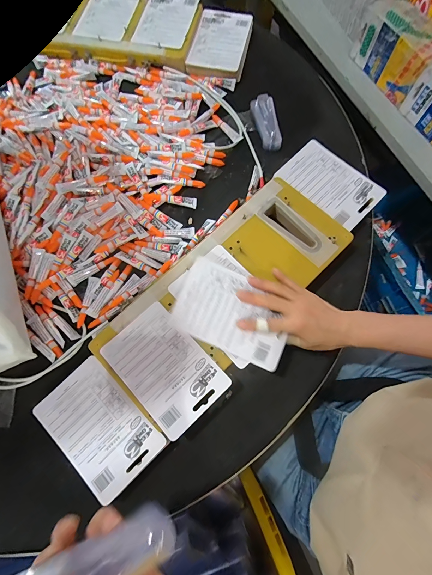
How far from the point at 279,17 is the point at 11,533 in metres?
1.169

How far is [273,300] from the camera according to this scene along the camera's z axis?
39.8 cm

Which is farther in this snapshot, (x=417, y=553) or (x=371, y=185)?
(x=371, y=185)

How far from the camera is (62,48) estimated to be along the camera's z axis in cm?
63.8

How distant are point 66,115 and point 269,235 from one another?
0.483 metres

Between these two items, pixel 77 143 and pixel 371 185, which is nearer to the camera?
pixel 371 185

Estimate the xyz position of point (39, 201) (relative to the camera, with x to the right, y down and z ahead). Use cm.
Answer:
(-31.4, -15.3, 50.8)

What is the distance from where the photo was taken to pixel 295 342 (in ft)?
1.300

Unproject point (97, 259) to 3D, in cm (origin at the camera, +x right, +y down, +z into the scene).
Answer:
(-20.2, -4.7, 48.5)

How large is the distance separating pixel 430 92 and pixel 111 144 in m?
0.593

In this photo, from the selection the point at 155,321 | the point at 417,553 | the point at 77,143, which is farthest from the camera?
the point at 77,143

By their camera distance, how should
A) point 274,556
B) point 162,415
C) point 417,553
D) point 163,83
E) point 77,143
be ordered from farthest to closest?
1. point 163,83
2. point 77,143
3. point 274,556
4. point 162,415
5. point 417,553

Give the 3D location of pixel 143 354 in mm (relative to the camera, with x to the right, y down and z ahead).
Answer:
(-104, 97, 405)

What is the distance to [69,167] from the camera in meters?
0.526

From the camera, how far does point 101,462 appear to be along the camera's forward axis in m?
0.374

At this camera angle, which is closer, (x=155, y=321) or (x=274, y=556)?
(x=155, y=321)

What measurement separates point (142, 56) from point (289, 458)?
83.6cm

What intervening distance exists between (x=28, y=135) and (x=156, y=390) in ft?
1.825

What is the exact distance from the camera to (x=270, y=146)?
551 millimetres

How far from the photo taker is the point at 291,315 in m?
0.387

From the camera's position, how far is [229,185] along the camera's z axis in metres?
0.536

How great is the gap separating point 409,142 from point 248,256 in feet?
1.341

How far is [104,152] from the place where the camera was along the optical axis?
53.6cm
